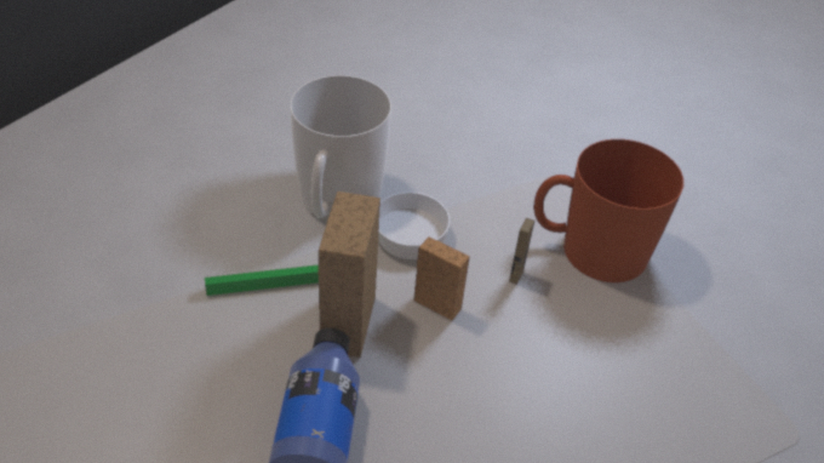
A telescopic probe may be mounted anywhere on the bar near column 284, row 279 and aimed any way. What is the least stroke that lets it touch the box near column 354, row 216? 0.5 inches
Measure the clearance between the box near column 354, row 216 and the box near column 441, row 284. 1.4 inches
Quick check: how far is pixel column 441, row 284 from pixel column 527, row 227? 3.7 inches
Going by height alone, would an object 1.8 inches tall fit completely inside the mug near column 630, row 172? yes
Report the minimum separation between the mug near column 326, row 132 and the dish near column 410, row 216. 0.4 inches
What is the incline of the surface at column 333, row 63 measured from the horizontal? 0 degrees
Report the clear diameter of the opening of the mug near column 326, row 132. 3.7 inches
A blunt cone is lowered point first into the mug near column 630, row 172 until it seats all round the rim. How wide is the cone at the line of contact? 3.7 inches
